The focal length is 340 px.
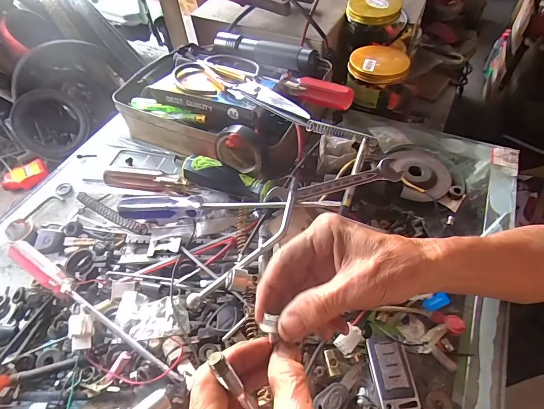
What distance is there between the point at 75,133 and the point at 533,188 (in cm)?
231.4

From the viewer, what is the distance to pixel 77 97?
6.726ft

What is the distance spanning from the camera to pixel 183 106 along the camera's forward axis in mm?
414

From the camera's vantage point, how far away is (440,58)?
0.76 metres

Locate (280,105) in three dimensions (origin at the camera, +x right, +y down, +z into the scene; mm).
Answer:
(10, -107, 363)

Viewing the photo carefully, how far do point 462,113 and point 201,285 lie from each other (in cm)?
187.2

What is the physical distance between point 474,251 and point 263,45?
0.36 m

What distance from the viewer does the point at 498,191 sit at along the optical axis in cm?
40.0

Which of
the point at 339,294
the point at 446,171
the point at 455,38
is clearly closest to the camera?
the point at 339,294

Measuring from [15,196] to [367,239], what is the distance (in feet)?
7.02

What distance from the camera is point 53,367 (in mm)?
286

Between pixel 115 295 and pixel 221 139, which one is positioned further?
pixel 221 139

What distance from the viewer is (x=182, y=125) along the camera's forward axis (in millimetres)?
405

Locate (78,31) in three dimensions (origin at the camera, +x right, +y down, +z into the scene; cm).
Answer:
(-108.4, -97.2, 194.0)

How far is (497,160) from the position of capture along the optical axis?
16.89 inches

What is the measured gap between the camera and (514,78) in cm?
161.1

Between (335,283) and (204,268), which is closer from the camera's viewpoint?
(335,283)

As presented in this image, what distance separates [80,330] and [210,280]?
116 millimetres

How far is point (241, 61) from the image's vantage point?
18.57 inches

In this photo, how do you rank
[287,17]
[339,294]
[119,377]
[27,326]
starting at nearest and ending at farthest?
[339,294] → [119,377] → [27,326] → [287,17]

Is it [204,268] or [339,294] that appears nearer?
[339,294]

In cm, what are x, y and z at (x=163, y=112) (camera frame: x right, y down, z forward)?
(-13.6, -11.5, 42.8)
